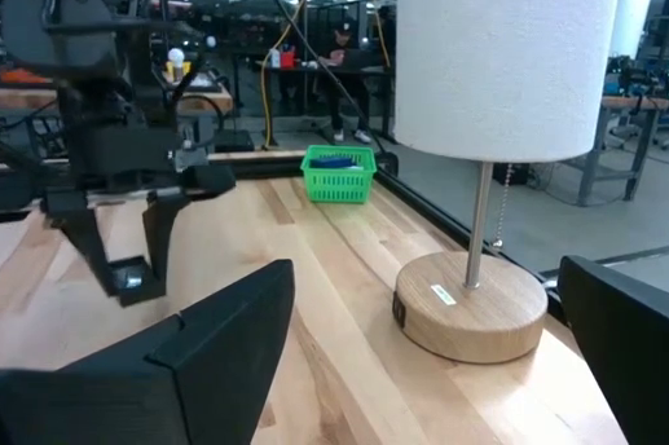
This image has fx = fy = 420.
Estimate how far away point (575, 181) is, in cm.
385.7
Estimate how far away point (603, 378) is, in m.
0.089
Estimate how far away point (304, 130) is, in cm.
475.8
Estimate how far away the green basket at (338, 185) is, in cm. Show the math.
True size ≈ 10.1 cm
Edge pixels: (304, 172), (371, 176)
Size in the image = √((371 - 304)² + (176 - 172)²) = 67 px
Distance from the camera = focal length × true size / size in the image = 420 × 10.1 / 67 = 63.3 cm
